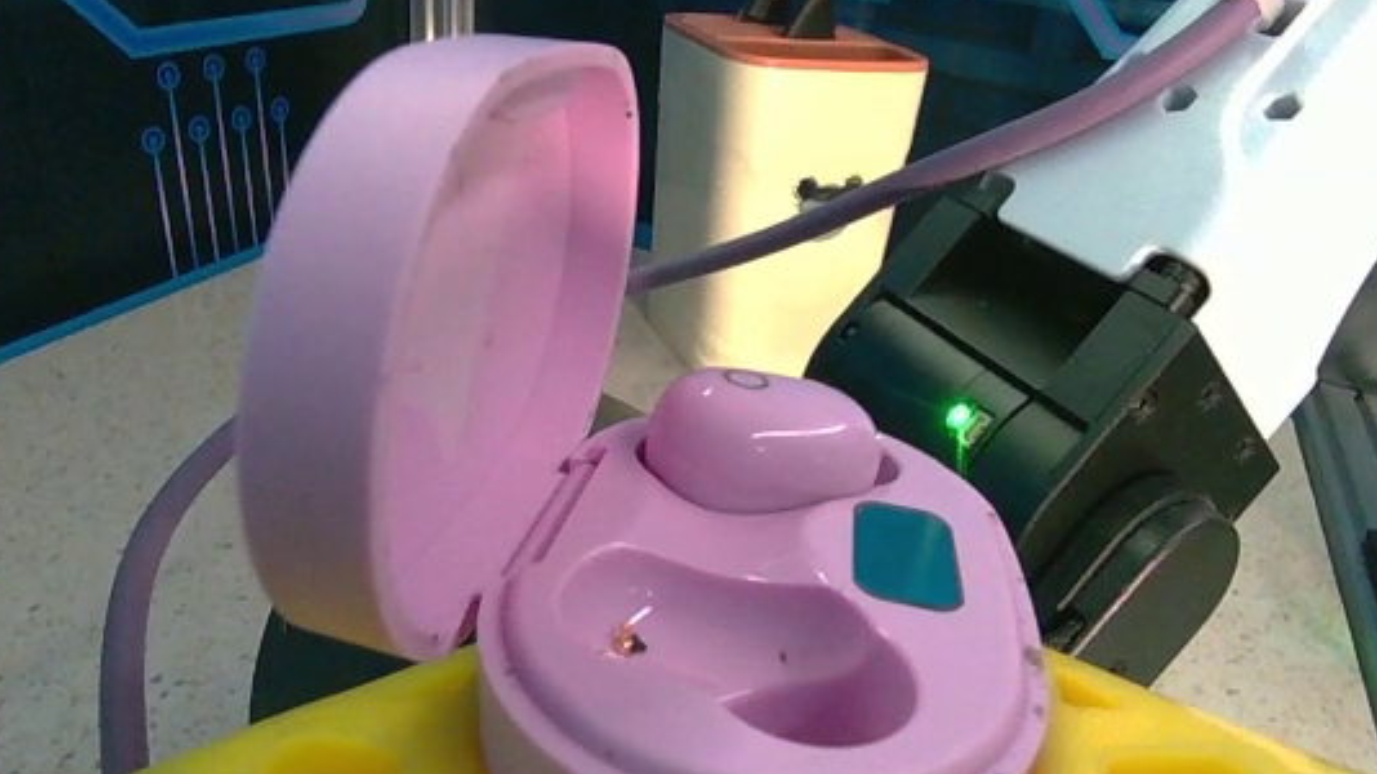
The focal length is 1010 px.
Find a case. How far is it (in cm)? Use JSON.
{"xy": [749, 672], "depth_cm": 6.9}
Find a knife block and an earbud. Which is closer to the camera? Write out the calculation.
Knife block: pixel (787, 158), depth ≈ 55.5 cm
Earbud: pixel (754, 434), depth ≈ 8.2 cm
Compare the depths: 8.2 < 55.5
Closer to the camera: earbud
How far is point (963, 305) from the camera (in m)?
0.194
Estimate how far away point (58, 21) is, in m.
0.570
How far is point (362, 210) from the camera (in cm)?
4.9
